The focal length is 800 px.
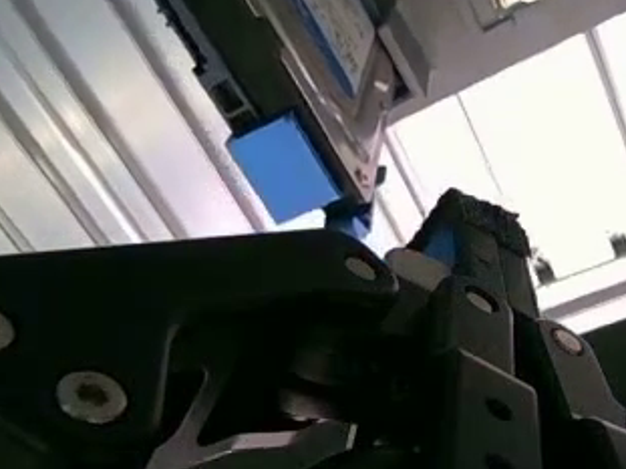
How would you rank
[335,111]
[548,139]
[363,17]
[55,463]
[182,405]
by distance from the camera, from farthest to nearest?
[548,139] > [363,17] > [335,111] > [182,405] > [55,463]

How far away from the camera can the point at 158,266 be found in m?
0.10

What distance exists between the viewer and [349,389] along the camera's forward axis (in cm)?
10.9

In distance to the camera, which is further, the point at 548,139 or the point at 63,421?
the point at 548,139

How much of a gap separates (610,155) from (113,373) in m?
0.33

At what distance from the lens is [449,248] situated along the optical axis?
145 millimetres

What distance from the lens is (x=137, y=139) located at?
0.40 m

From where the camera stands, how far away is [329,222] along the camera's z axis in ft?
0.72

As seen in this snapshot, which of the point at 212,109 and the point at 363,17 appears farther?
the point at 212,109

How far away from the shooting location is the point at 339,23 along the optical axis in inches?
10.40

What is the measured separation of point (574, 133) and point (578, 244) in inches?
2.31

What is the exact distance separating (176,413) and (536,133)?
0.30 meters

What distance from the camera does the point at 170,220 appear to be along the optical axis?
41.7cm

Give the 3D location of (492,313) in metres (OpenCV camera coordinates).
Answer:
(0.027, 0.012, 0.118)

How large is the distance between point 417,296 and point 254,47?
4.08 inches

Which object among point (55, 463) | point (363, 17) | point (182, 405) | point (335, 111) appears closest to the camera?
point (55, 463)

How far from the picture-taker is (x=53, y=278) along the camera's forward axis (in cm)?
8.7

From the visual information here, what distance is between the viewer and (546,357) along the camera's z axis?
0.378 ft

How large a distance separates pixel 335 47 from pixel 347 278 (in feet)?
0.51

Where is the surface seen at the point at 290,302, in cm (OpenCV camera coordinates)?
(-0.3, 0.9, 10.1)

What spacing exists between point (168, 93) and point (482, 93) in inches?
5.67

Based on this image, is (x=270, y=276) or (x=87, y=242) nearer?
(x=270, y=276)

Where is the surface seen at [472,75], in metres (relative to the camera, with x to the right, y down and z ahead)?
(0.070, -0.069, 0.348)
